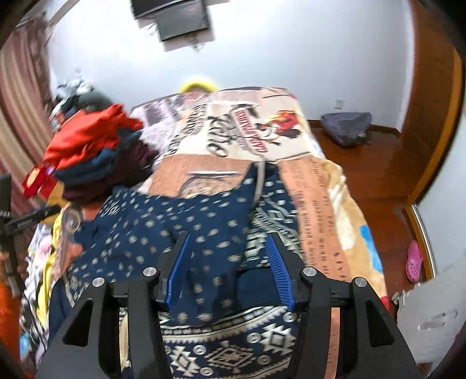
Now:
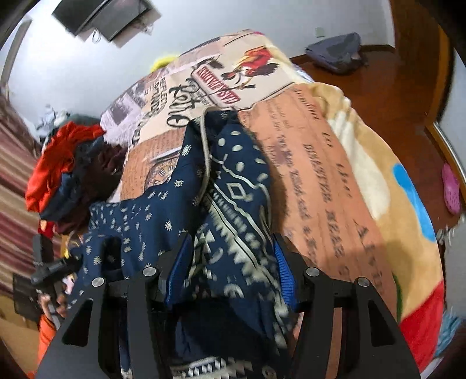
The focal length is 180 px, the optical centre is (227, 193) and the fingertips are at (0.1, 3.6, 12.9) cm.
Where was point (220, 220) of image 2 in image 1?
[263, 229]
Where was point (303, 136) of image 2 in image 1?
[312, 195]
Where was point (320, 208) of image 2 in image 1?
[316, 235]
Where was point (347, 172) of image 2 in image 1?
[332, 221]
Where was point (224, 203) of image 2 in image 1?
[266, 220]
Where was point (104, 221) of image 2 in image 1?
[136, 206]
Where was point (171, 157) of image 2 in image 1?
[209, 177]
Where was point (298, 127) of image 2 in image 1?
[311, 189]
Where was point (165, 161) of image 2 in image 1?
[202, 178]
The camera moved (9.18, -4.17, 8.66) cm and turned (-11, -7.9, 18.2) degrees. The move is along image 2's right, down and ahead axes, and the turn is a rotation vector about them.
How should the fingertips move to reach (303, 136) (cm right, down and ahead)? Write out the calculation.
In image 1: (312, 195)
Lens distortion: too large to triangulate
Estimated depth ≈ 17.2 cm
Right of the camera ≈ 8.1 cm
Down from the camera ≈ -6.1 cm
Offset = (right, down, depth) - fingertips = (8.1, -6.1, 17.2) - (0.1, 3.6, 12.9) = (8.0, -9.7, 4.3) cm
Between the fingers? no
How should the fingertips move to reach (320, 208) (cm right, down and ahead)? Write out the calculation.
In image 1: (316, 235)
Lens distortion: large, but it mostly cancels out here
Corrected for the turn = (316, 235) rotated by (11, 7.9, -18.2) degrees = (352, 166)
Parallax in y = 166 - 208 = -42 px
Pixels from centre = 166 - 193 = -27 px
Depth = (focal length * move down - pixels from centre * move ahead) / parallax = (180 * (-4.17) - (-27) * 8.66) / (-42) = (-750.6 - (-233.82)) / (-42) = -516.78 / (-42) = 12.3 cm
Right of the camera ≈ 7.1 cm
Down from the camera ≈ 1.1 cm
Offset = (right, down, depth) - fingertips = (7.1, 1.1, 12.3) - (0.1, 3.6, 12.9) = (7.0, -2.5, -0.6) cm
Between the fingers? no
